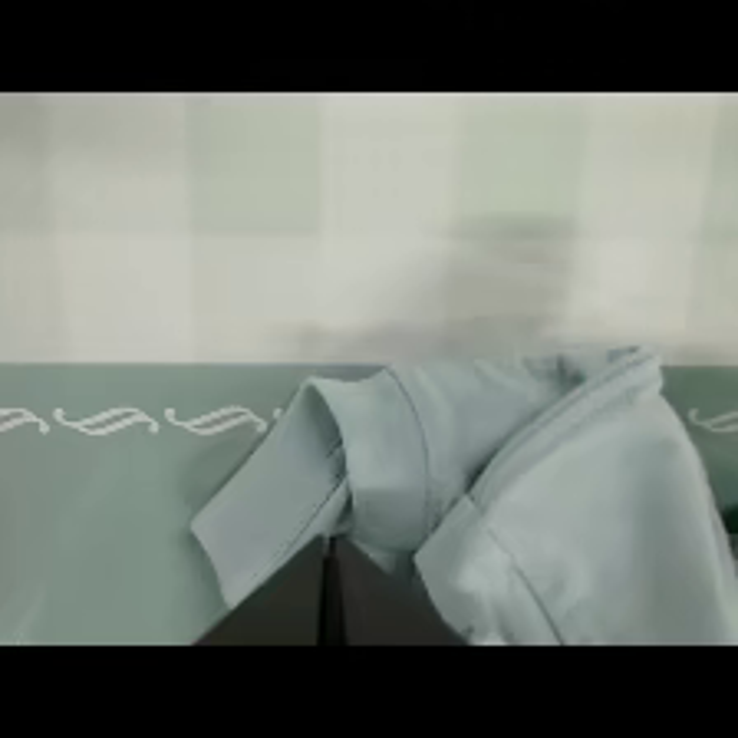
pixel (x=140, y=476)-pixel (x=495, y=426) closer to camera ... pixel (x=495, y=426)
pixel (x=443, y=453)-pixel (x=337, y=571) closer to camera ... pixel (x=337, y=571)
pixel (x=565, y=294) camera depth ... 26.1 cm
